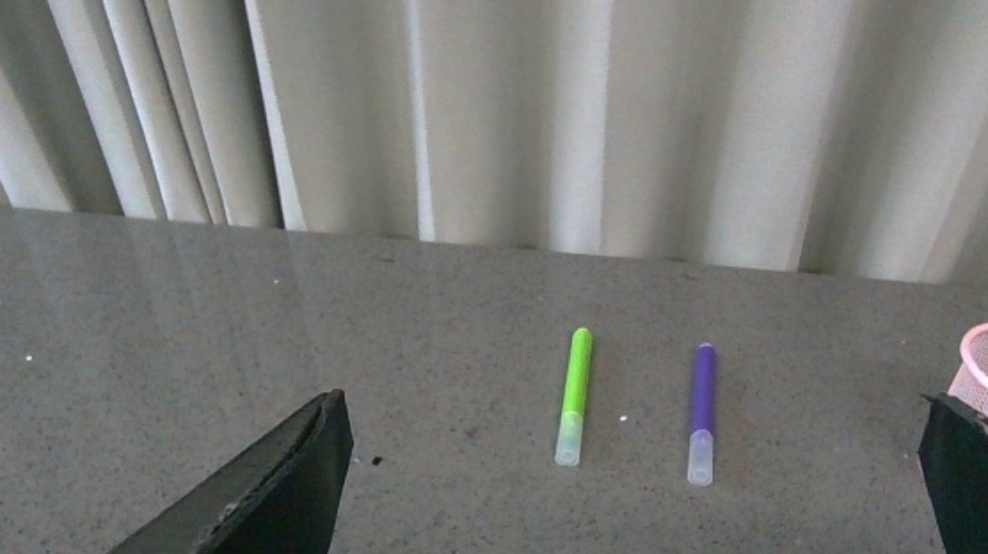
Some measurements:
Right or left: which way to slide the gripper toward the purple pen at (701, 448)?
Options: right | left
right
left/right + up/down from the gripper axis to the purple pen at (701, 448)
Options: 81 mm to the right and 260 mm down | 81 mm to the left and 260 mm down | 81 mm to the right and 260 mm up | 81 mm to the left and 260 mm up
81 mm to the right and 260 mm down
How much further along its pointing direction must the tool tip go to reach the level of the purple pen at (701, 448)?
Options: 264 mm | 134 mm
264 mm
